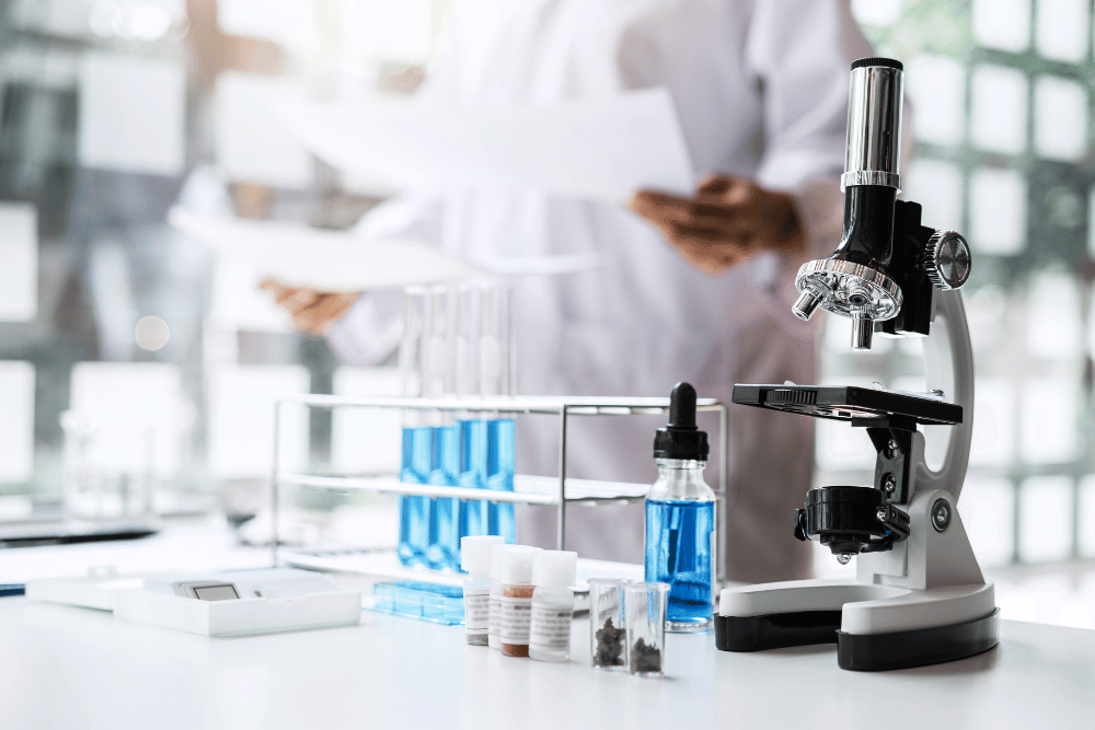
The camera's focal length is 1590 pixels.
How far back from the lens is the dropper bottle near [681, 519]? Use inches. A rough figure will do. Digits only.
28
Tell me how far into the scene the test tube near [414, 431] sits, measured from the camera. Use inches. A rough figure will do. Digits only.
32
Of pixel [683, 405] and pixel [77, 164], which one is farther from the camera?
pixel [77, 164]
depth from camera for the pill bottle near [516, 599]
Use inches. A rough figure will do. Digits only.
27
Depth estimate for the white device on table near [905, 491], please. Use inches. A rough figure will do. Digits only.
28
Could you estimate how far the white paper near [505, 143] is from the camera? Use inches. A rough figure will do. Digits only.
37
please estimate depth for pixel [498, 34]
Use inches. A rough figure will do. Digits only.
48
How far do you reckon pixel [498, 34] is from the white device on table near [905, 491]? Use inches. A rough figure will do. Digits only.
25
